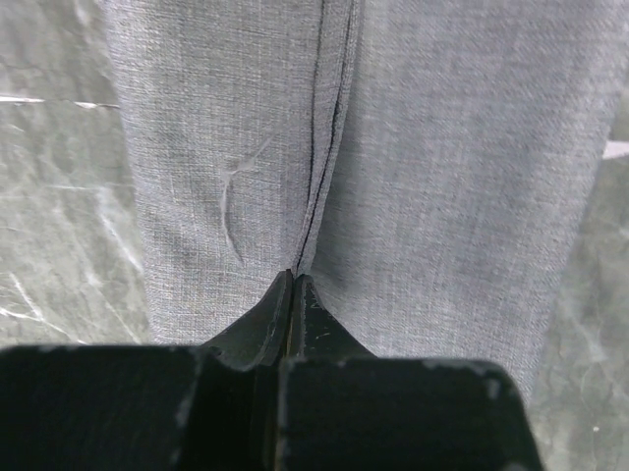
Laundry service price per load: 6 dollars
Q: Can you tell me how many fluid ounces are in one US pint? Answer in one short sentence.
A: There are 16 US fluid ounces in one US pint.
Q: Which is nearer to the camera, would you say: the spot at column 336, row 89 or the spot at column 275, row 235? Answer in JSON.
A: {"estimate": "spot at column 336, row 89"}
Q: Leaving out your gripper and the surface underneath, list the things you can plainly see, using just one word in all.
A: Cloth
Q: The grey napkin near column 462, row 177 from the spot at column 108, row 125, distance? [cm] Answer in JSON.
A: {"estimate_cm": 13.9}
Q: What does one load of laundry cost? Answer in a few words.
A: 6 dollars per load
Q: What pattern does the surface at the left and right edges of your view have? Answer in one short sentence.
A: It has a marbled pattern with pale veins.
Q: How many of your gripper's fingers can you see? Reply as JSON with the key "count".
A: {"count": 2}
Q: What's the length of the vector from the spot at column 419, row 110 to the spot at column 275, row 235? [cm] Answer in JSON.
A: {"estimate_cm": 7.0}
